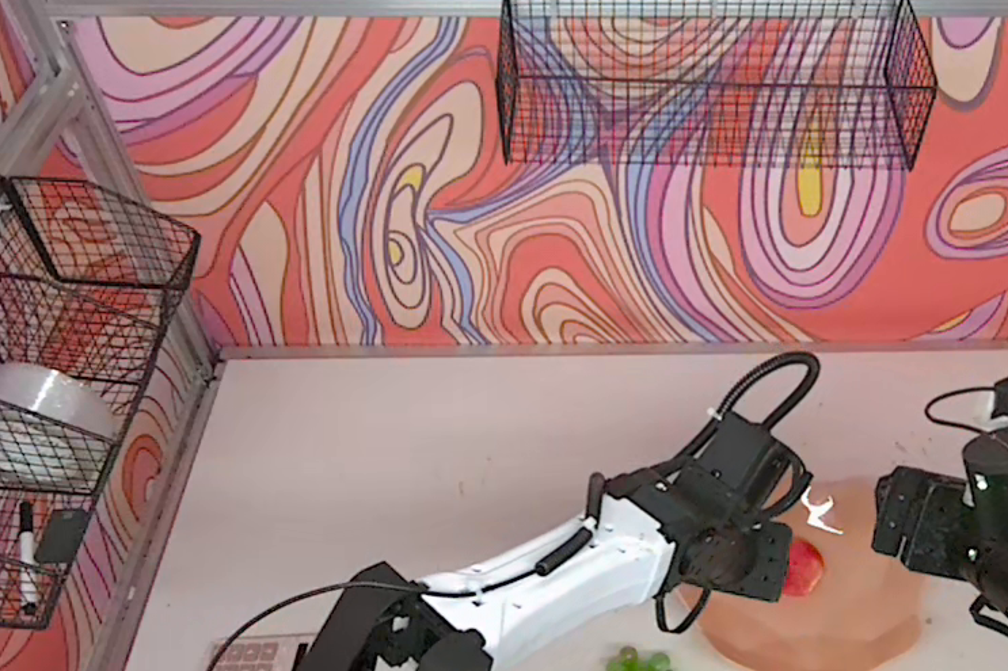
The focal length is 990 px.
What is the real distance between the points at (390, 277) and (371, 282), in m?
0.03
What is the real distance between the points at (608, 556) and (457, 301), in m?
0.68
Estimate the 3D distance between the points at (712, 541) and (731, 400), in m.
0.12
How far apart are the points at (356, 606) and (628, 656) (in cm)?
43.4
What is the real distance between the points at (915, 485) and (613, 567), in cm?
22.9
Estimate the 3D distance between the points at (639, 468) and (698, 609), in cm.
17.1
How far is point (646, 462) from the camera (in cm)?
112.8
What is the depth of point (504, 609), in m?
0.55
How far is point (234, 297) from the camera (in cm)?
120.4
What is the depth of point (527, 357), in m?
1.27
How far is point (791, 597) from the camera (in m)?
0.98
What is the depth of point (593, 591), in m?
0.61
